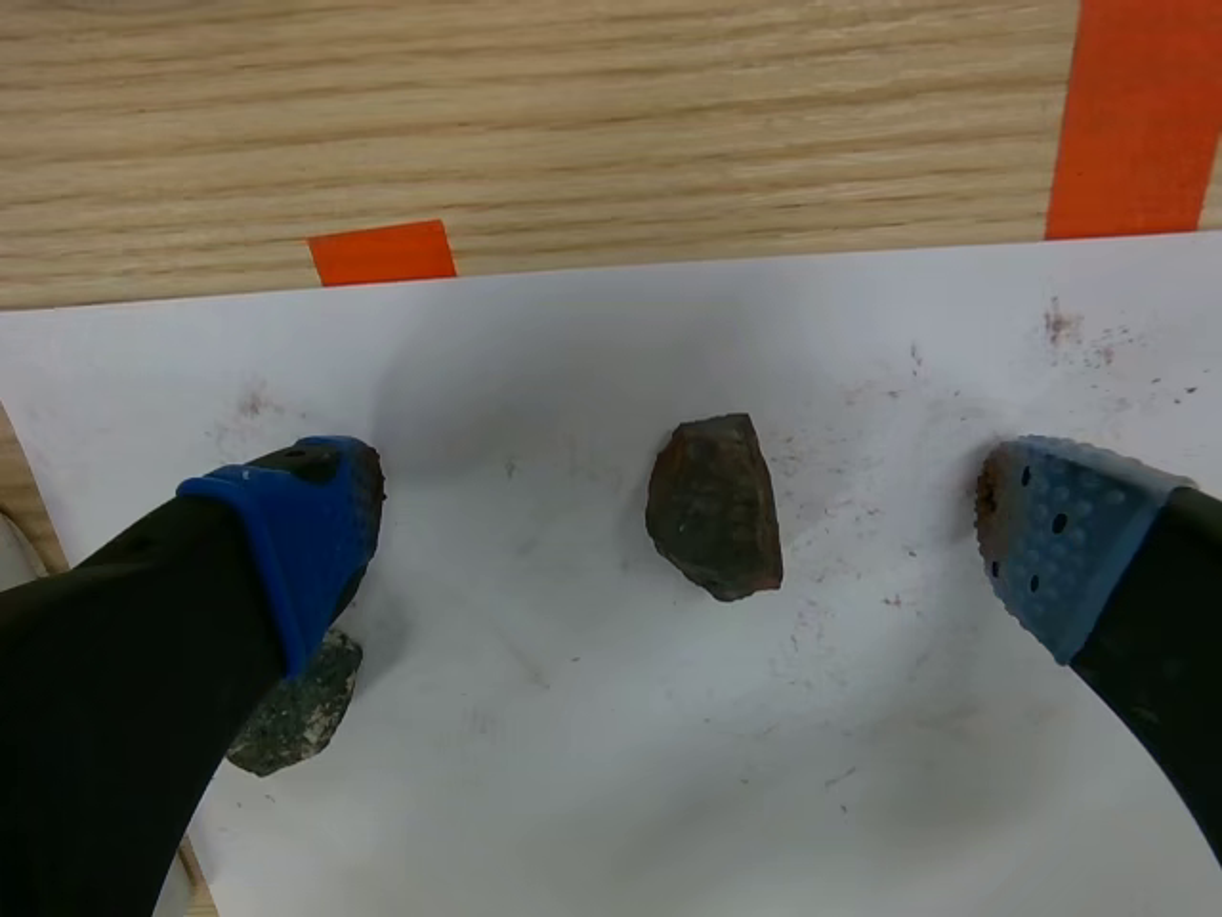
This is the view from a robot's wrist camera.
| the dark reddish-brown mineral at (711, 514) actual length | 0.027 m |
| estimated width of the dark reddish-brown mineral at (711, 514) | 0.019 m |
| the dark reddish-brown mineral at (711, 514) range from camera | 0.103 m |
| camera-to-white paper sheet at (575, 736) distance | 0.143 m |
